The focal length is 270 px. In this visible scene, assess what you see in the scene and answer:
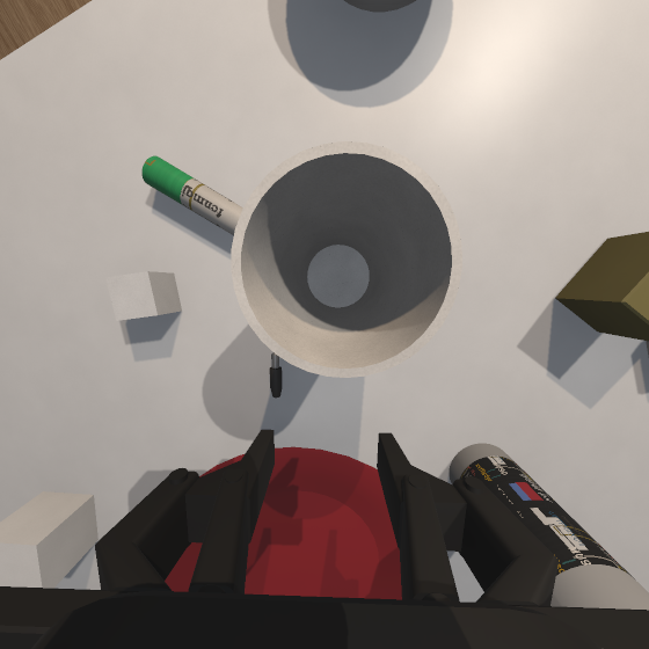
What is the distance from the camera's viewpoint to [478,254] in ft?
0.585

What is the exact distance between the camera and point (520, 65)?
16.1 centimetres

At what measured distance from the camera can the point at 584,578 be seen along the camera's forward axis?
109 millimetres

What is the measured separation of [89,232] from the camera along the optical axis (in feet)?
0.604

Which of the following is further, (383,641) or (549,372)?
(549,372)

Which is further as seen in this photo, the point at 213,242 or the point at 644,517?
the point at 644,517

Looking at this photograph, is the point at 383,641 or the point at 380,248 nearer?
the point at 383,641

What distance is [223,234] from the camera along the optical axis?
18.2cm

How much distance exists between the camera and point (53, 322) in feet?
0.639

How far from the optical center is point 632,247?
0.153 meters

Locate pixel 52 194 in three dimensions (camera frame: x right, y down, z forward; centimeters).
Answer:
(-18.5, -8.9, 18.1)

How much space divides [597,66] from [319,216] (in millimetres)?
202

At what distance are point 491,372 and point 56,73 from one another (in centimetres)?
35.0

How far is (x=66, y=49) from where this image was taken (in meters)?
0.167

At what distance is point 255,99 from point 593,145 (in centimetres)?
21.4

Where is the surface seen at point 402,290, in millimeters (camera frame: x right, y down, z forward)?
(34, -15, 114)

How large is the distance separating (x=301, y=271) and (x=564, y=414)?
0.214 meters
